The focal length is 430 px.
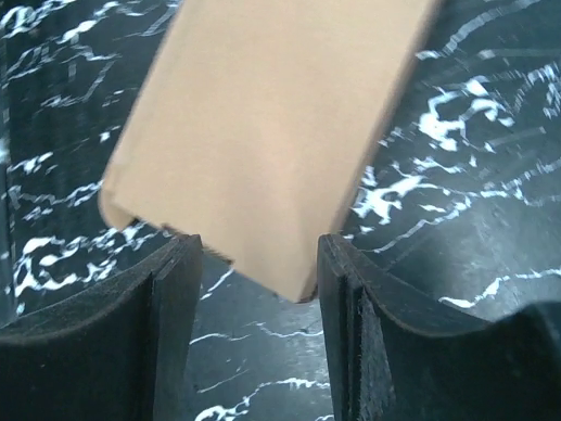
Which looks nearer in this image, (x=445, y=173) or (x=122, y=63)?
(x=445, y=173)

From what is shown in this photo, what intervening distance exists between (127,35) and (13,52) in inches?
4.70

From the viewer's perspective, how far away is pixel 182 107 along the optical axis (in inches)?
9.83

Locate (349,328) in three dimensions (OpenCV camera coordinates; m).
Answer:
(0.016, 0.027, 0.100)

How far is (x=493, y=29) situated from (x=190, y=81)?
0.565ft

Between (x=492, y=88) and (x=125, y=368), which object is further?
(x=492, y=88)

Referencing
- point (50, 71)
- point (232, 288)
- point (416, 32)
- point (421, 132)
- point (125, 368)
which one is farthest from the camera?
point (50, 71)

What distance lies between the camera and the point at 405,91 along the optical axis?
24.0 centimetres

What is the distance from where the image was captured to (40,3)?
1.149ft

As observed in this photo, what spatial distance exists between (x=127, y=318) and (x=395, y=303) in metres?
0.051

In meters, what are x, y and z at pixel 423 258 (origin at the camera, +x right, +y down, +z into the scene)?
(0.076, 0.025, 0.227)

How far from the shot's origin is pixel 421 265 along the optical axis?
227 mm

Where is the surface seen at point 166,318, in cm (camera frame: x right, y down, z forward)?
(-2.8, 2.7, 10.7)

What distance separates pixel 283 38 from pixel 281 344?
0.566 feet

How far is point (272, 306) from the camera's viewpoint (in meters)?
0.252

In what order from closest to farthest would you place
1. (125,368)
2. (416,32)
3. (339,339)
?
(125,368) → (339,339) → (416,32)

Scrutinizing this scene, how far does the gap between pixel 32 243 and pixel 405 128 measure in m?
0.280

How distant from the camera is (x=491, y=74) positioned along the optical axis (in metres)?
0.225

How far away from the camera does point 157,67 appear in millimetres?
276

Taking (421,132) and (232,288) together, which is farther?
(232,288)

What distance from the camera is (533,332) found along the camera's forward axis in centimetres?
3.6

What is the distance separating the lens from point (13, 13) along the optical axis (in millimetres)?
361

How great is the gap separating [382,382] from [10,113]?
0.380 m
